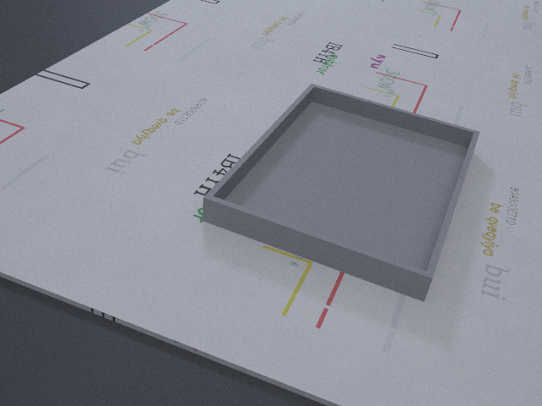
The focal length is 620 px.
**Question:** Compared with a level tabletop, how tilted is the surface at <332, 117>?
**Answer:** about 0 deg

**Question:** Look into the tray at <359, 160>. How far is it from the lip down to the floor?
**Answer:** about 8 mm

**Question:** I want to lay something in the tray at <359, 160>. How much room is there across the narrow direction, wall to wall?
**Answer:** about 80 mm

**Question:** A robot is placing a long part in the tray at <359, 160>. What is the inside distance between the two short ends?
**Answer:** about 109 mm

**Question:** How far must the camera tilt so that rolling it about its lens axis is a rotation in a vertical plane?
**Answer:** about 36 deg

